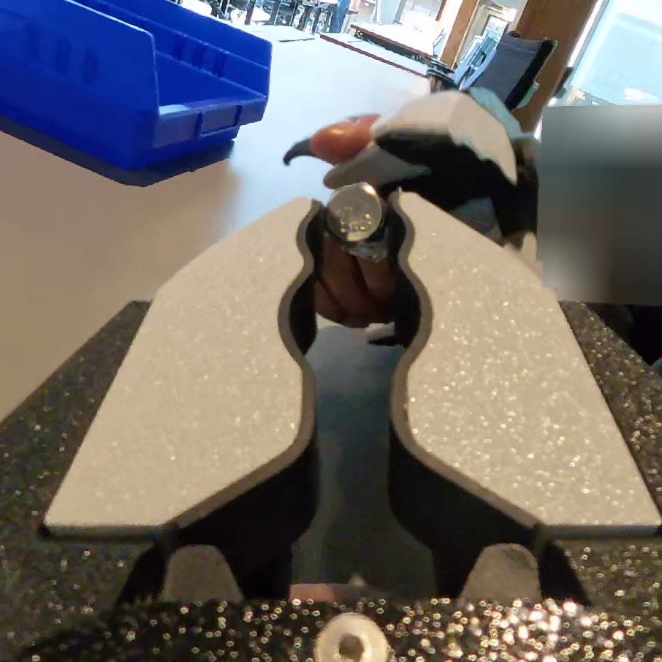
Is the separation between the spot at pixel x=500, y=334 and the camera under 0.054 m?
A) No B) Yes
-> A
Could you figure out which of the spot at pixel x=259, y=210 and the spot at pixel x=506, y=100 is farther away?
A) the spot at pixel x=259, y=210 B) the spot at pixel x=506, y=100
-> B
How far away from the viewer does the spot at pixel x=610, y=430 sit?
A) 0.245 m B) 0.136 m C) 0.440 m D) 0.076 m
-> D
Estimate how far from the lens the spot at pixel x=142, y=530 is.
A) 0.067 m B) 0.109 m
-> A
